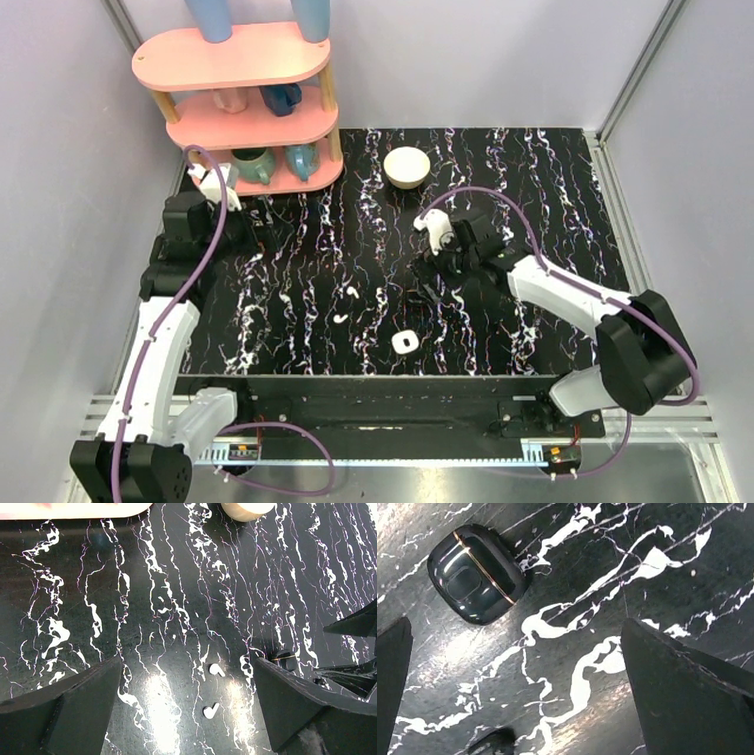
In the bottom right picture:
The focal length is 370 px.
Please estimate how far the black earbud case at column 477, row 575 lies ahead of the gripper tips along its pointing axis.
approx. 4.5cm
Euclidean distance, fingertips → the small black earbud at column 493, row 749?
approx. 11.4cm
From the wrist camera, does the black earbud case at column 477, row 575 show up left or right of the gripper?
left
